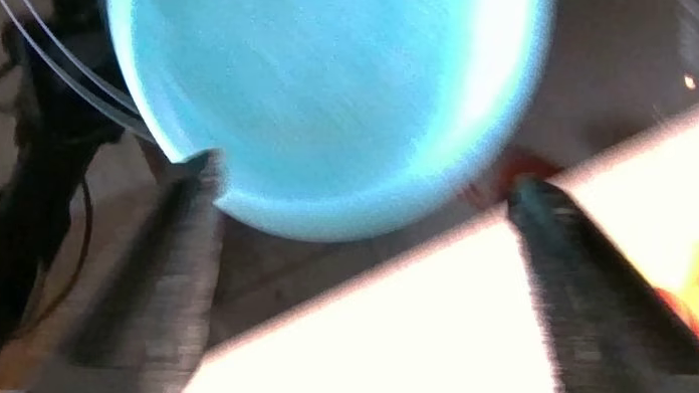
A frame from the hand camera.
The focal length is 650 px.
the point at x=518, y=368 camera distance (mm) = 333
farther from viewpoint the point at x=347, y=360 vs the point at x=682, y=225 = point at x=682, y=225
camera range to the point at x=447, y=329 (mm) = 306
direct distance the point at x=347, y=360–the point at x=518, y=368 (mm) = 97
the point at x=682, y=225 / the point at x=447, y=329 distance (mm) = 136
